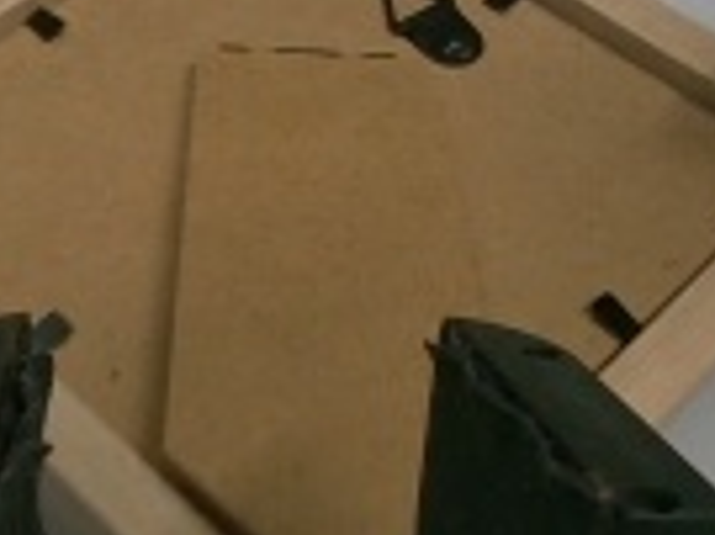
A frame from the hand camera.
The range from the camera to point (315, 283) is 6.0 in.
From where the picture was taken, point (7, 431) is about 3.4 in away.
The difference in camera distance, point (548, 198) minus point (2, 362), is 3.2 in.
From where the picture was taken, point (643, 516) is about 2.9 in away.
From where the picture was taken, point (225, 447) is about 5.3 in away.
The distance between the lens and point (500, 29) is 7.5 in.
